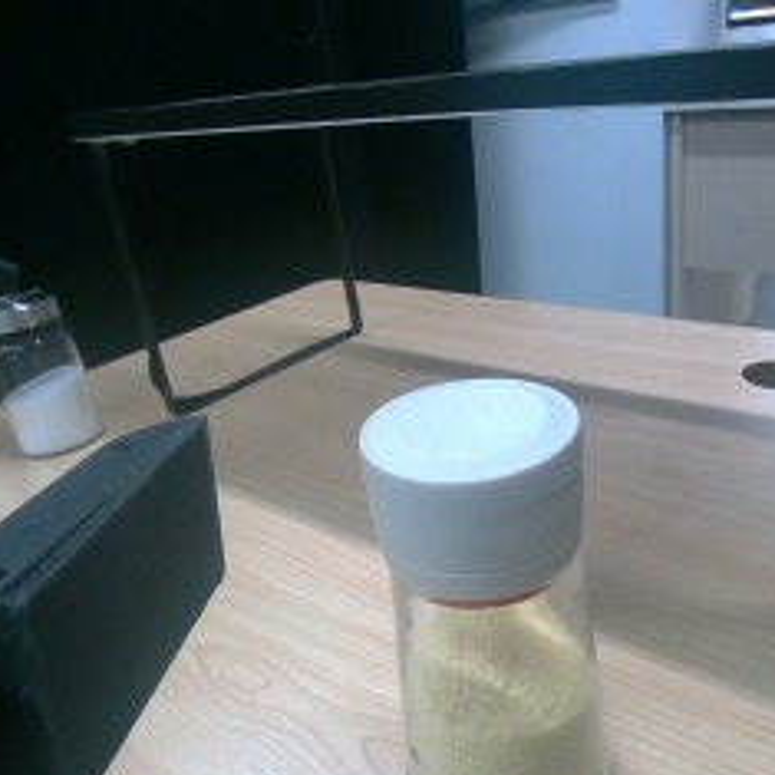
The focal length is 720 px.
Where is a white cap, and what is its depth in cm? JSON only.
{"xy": [473, 443], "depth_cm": 20.7}
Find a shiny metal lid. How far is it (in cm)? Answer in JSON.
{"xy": [4, 314], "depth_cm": 57.5}
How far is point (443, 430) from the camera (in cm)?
21.6
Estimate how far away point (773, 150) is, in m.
1.572
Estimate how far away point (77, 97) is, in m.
1.247
